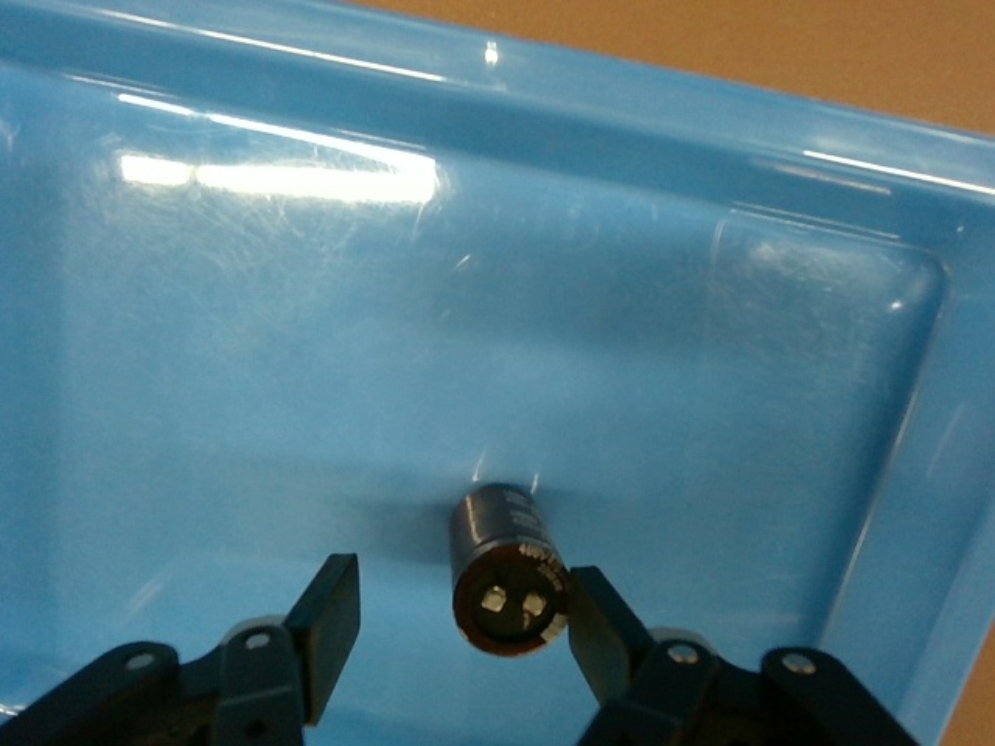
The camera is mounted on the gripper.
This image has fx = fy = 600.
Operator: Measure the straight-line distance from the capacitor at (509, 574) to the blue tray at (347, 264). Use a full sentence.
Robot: A string stretched from the capacitor at (509, 574) to the blue tray at (347, 264) would measure 9.7 centimetres.
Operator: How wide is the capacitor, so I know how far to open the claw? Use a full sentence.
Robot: From the image, the width of the capacitor is estimated at 2.7 centimetres.
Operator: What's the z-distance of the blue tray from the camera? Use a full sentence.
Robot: By my estimate, the blue tray is 17.5 centimetres from the camera.
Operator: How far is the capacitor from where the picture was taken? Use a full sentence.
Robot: The distance from the camera to the capacitor comes out to 14.5 centimetres.
